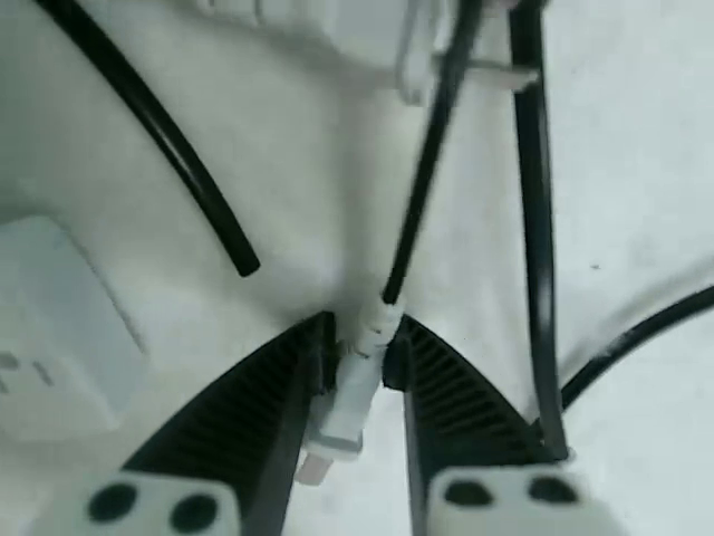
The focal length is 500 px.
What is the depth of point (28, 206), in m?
0.104
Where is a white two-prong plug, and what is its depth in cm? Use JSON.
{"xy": [347, 405], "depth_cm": 12.2}
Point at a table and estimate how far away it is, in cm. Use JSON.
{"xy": [647, 168], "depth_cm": 9.5}
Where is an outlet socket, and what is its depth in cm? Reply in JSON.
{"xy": [50, 336], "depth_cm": 10.1}
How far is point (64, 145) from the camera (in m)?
0.097
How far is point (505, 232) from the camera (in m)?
0.104
